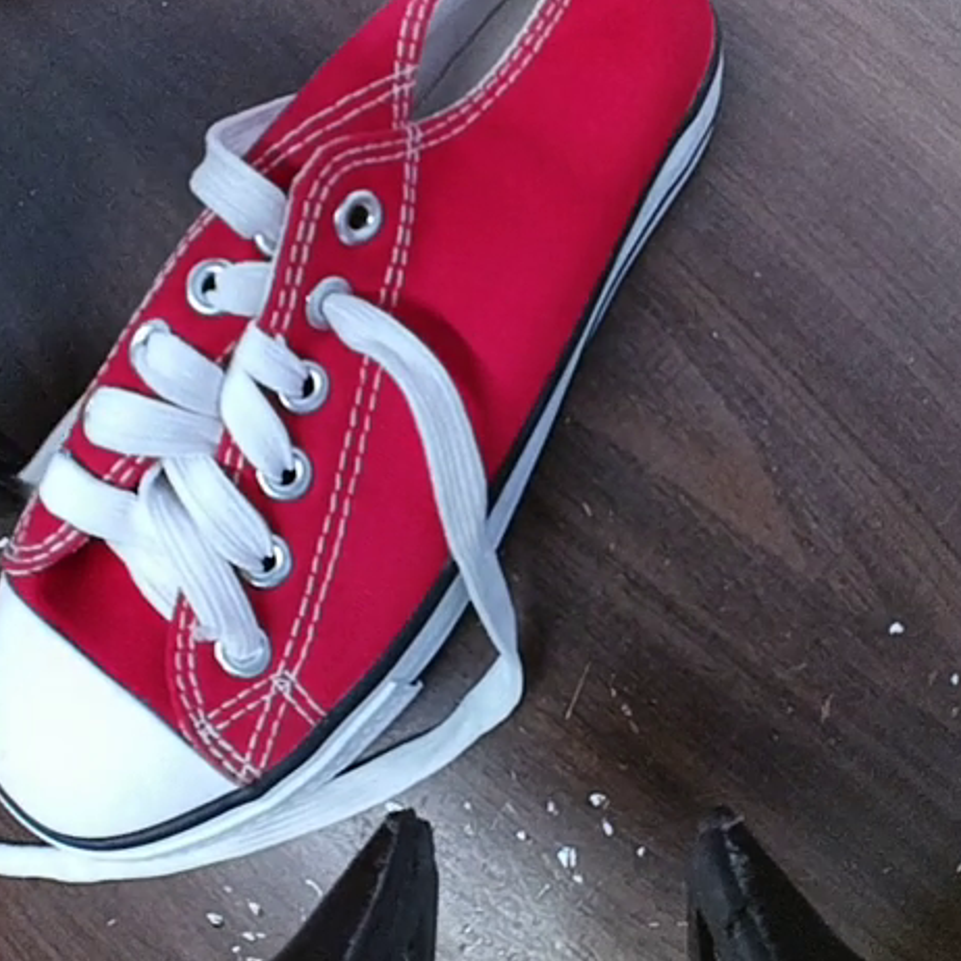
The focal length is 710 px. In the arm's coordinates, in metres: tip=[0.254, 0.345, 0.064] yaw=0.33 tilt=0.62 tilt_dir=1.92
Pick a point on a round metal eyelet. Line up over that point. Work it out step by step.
Round metal eyelet: at (360, 211)
Going straight down, the gripper lands at: (564, 766)
Offset right in the image ≈ -0.032 m
Offset up in the image ≈ 0.101 m
Image right, in the arm's axes = (cos(yaw), sin(yaw)) = (cos(0.33), sin(0.33)) = (0.946, 0.324)
Image up, in the arm's axes = (-sin(yaw), cos(yaw)) = (-0.324, 0.946)
Move = offset right · image right + offset up · image up = -0.032 · (0.946, 0.324) + 0.101 · (-0.324, 0.946) = (-0.063, 0.085) m
Target = tip + move = (0.254, 0.345) + (-0.063, 0.085) = (0.191, 0.430) m
Distance to move = √((-0.063)² + 0.085²) = 0.106 m
Lined up before moving (within 0.02 m)? 0.106 ≥ 0.02, so no
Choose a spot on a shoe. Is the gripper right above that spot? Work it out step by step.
Shoe: at (263, 523)
Going straight down, the gripper lands at: (564, 766)
Offset right in the image ≈ -0.050 m
Offset up in the image ≈ 0.050 m
Image right, in the arm's axes = (cos(yaw), sin(yaw)) = (cos(0.33), sin(0.33)) = (0.946, 0.324)
Image up, in the arm's axes = (-sin(yaw), cos(yaw)) = (-0.324, 0.946)
Move = offset right · image right + offset up · image up = -0.050 · (0.946, 0.324) + 0.050 · (-0.324, 0.946) = (-0.064, 0.031) m
Target = tip + move = (0.254, 0.345) + (-0.064, 0.031) = (0.190, 0.376) m
Distance to move = √((-0.064)² + 0.031²) = 0.071 m
Lined up (within 0.02 m)? 0.071 ≥ 0.02, so no
